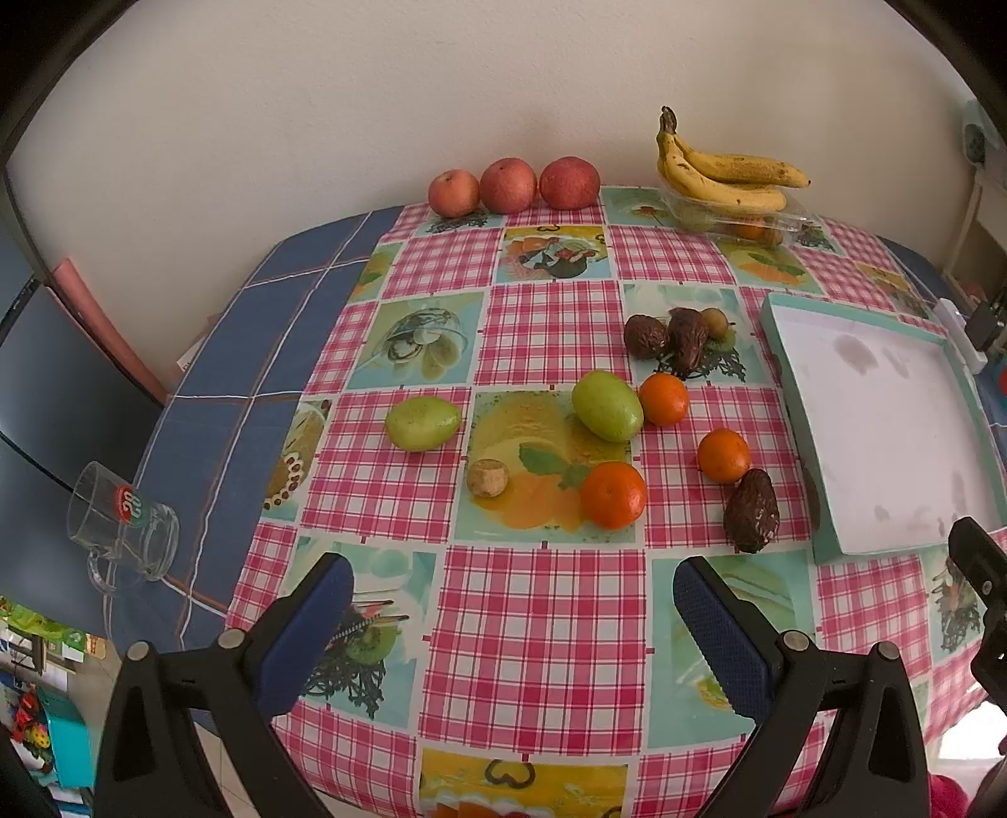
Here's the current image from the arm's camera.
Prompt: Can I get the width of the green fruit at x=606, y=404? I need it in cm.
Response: about 5.0 centimetres

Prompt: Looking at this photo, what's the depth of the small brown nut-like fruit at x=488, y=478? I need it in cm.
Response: about 23.7 centimetres

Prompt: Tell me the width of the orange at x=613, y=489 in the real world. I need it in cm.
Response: about 3.8 centimetres

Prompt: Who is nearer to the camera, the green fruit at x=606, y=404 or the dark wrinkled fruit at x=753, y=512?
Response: the dark wrinkled fruit

